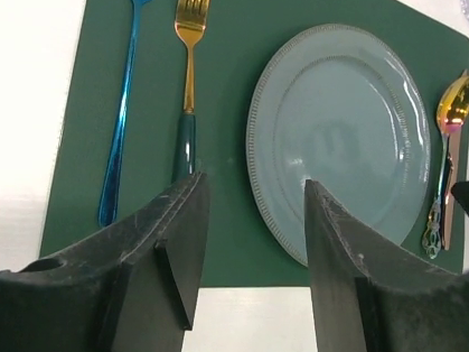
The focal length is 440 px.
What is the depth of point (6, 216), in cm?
25.7
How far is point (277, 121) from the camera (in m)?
0.359
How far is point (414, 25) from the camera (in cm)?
48.5
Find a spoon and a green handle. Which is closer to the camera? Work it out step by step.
Spoon: at (456, 104), depth ~ 48.8 cm
Green handle: at (187, 145), depth ~ 31.8 cm
Depths: 31.8 < 48.8
Answer: green handle
